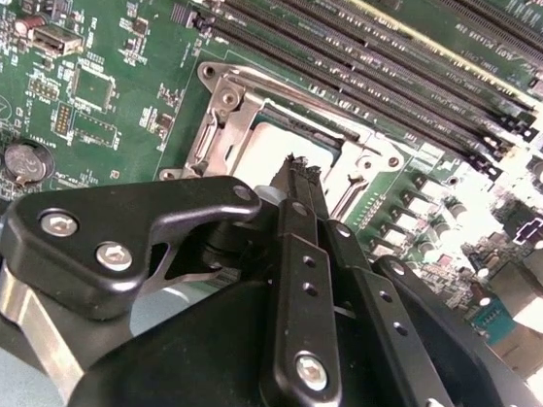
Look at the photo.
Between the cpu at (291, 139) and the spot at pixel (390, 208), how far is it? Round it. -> Approximately 6 cm.
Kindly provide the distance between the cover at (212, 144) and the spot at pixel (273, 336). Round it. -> Roughly 12 cm in a straight line.
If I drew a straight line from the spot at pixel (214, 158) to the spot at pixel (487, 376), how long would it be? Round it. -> Around 13 cm, point to point.
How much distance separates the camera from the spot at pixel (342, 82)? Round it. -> Around 16 cm.
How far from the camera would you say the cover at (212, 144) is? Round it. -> I'd estimate 18 cm.
